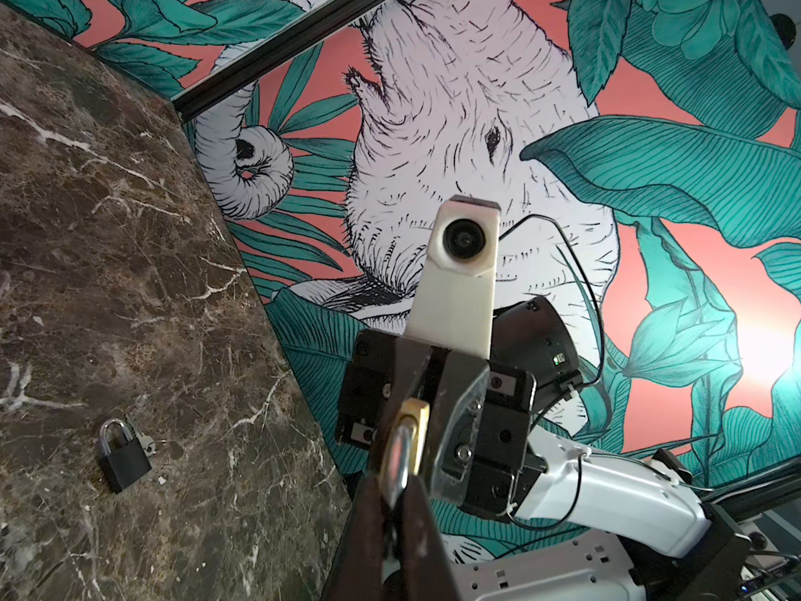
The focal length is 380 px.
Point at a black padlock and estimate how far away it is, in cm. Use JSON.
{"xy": [125, 463], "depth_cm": 30.0}
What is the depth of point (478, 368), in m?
0.185
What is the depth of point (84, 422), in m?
0.295
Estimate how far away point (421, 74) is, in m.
0.692
